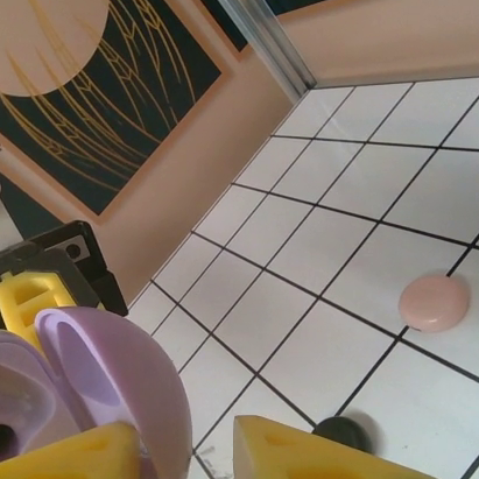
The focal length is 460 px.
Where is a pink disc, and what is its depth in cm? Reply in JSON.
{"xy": [435, 302], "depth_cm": 35.8}
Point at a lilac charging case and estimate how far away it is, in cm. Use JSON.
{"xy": [9, 401], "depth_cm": 9.5}
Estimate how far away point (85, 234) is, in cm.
18.2
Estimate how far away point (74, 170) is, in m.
0.703
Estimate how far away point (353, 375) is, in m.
0.389
